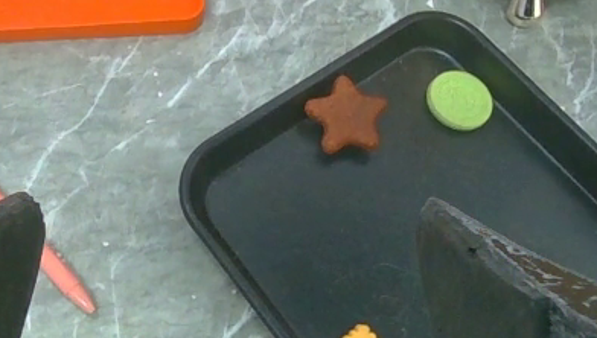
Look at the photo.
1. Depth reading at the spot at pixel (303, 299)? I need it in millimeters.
382
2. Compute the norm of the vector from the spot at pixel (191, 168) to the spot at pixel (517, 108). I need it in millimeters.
226
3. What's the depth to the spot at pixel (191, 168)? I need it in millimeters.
380
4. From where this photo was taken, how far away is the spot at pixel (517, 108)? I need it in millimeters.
453
